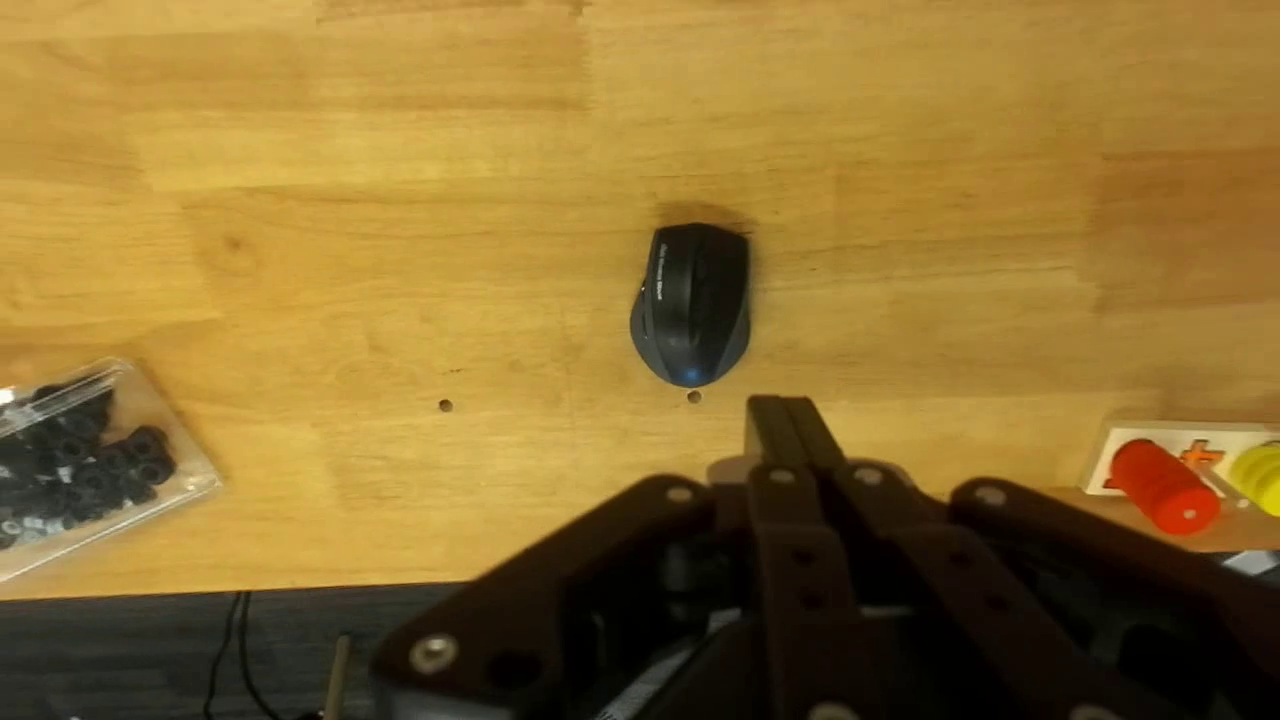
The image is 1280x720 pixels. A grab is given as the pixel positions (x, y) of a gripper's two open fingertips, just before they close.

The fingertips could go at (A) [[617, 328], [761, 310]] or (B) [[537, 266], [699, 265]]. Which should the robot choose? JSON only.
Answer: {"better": "A", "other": "finger_hits_object"}

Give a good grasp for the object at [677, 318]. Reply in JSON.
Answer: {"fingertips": [[611, 303], [764, 295]]}

